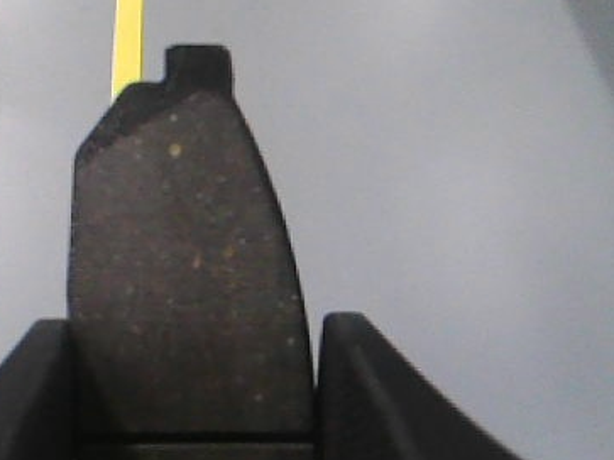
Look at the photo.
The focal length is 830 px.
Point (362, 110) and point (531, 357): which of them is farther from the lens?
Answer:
point (362, 110)
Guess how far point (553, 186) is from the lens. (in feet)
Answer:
5.1 feet
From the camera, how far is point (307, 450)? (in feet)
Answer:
0.4 feet
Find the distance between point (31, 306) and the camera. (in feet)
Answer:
4.1 feet
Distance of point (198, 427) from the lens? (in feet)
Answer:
0.4 feet
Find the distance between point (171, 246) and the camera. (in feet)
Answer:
0.4 feet
